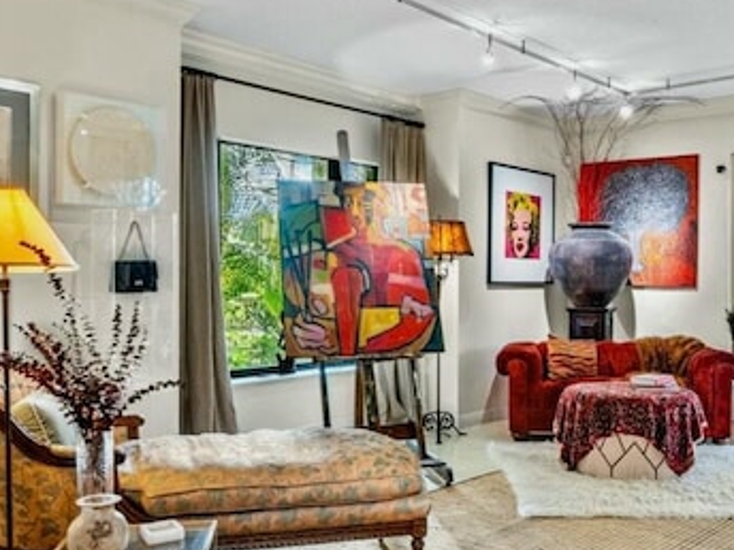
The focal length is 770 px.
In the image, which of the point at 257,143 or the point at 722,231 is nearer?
the point at 257,143

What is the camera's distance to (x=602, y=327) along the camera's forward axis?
6.17 m

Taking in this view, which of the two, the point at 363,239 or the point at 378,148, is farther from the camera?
the point at 378,148

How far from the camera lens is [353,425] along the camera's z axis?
18.7ft

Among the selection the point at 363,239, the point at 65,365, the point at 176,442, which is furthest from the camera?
the point at 363,239

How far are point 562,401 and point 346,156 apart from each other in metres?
2.08

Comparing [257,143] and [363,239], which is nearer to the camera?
[363,239]

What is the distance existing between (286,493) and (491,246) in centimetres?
402

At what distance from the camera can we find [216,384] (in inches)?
187

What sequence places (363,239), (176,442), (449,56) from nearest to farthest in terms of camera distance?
(176,442), (363,239), (449,56)

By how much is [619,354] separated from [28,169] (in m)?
4.30

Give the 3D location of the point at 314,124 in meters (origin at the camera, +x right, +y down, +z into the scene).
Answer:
(-0.36, -1.07, 5.60)

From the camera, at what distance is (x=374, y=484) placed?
290cm

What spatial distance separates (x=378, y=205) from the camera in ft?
14.0

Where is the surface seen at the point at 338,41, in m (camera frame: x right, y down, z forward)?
(-0.17, -1.46, 4.91)

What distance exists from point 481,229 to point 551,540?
10.8ft

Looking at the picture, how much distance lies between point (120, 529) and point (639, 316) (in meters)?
5.50

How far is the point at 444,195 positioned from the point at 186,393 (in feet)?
8.85

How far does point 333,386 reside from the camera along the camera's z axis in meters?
5.70

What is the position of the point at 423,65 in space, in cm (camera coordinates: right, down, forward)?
(40, -146, 541)

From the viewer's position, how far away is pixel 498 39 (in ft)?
15.7

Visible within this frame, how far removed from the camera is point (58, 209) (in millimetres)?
3946

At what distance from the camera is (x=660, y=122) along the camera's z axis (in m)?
6.61
